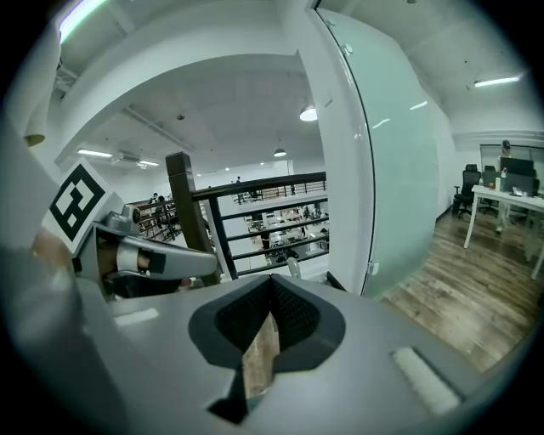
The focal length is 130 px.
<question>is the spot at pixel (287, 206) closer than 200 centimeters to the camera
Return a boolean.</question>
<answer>True</answer>
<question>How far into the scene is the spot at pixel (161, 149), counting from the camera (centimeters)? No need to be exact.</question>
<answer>393 centimeters</answer>
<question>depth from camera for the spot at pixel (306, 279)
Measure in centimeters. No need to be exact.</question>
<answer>108 centimeters</answer>
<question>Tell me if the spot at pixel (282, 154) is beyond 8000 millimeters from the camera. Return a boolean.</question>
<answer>False</answer>
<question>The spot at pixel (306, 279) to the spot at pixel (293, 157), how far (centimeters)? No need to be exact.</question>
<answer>550 centimeters</answer>
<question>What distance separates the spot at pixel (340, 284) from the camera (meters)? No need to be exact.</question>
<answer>0.93 meters</answer>
